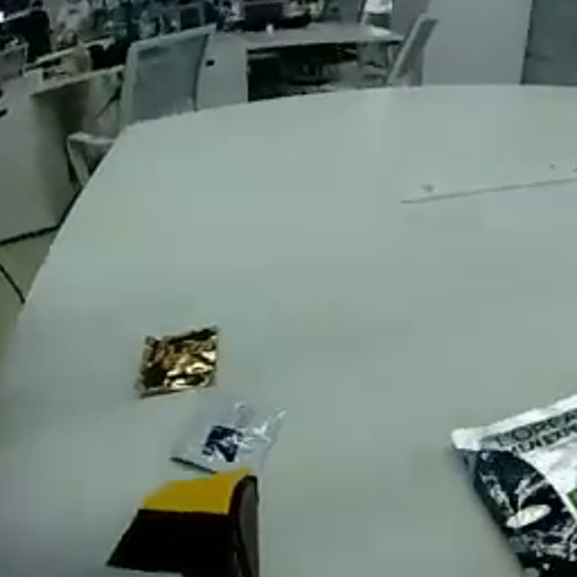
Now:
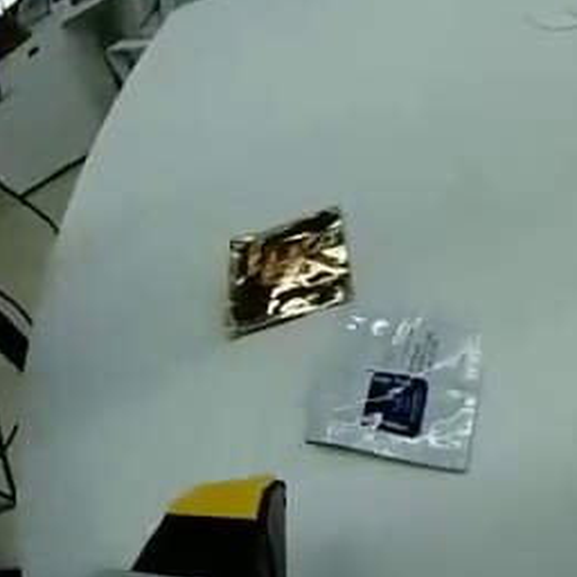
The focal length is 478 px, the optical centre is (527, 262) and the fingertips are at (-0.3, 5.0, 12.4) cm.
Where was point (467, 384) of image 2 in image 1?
[266, 438]
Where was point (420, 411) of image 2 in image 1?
[235, 450]
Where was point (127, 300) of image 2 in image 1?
[73, 364]
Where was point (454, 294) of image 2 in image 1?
[281, 387]
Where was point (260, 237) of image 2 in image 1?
[165, 338]
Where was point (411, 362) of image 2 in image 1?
[237, 422]
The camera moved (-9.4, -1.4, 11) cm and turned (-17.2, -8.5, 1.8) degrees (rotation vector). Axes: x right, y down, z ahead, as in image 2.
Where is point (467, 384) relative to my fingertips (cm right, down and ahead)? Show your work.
In image 1: (266, 438)
Lens distortion: too large to triangulate
Estimated depth ≈ 17.2 cm
Right of the camera = (x − centre x) × depth / focal length = (467 − 527) × 17.2 / 478 = -2.2 cm
Down from the camera = (y − centre y) × depth / focal length = (384 − 262) × 17.2 / 478 = 4.4 cm
From the fingertips = (right, down, depth) − fingertips = (-2.2, 4.4, 17.2) − (-0.3, 5.0, 12.4) = (-1.9, -0.6, 4.8) cm
Would closing now pinch that exact spot? no
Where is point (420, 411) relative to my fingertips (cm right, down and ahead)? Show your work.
In image 1: (235, 450)
Lens distortion: too large to triangulate
Estimated depth ≈ 16.5 cm
Right of the camera ≈ -3.9 cm
Down from the camera ≈ 5.4 cm
From the fingertips = (right, down, depth) − fingertips = (-3.9, 5.4, 16.5) − (-0.3, 5.0, 12.4) = (-3.6, 0.4, 4.1) cm
Would closing now pinch that exact spot? no
